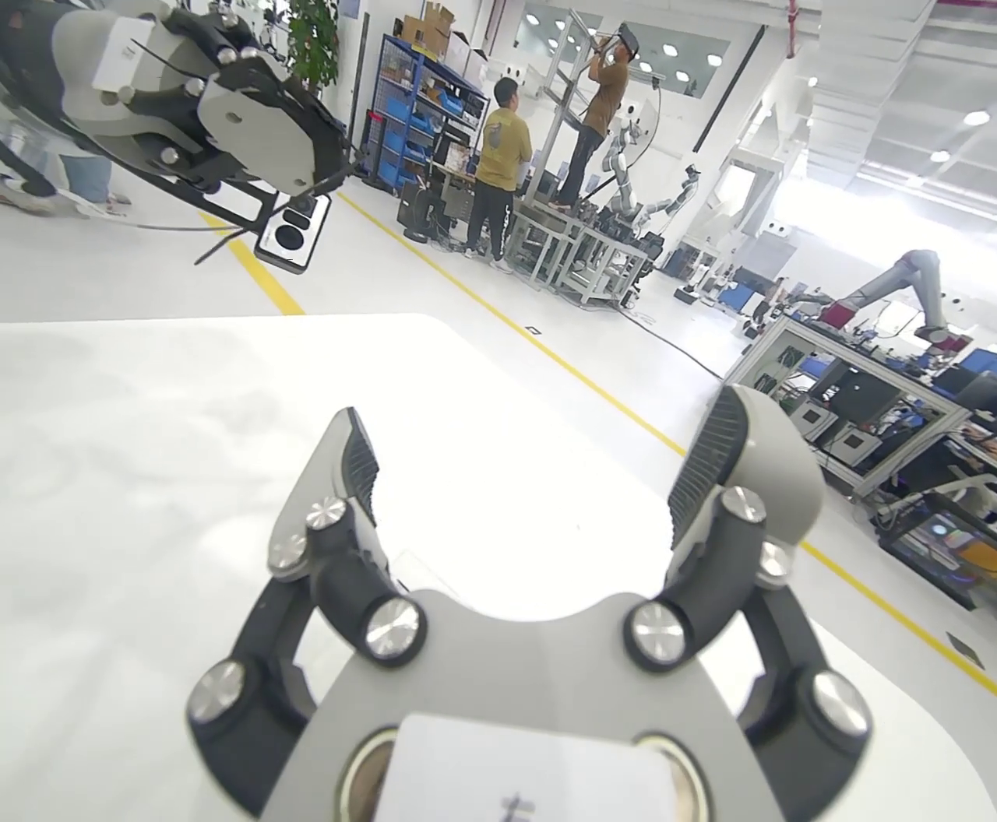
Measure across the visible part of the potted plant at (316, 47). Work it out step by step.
Real size: about 58.2 cm
Opposite edges: (288, 47), (338, 47)
Size in pixels = 338 - 288 = 50 px
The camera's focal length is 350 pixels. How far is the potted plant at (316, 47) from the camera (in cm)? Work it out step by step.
Distance = focal length * real size / size in pixels = 350 * 58.2 / 50 = 407.4 cm
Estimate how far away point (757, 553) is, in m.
0.065
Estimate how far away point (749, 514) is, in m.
0.069
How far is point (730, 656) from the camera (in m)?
0.377
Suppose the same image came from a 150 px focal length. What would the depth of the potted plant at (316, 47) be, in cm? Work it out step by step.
Distance = focal length * real size / size in pixels = 150 * 58.2 / 50 = 174.6 cm
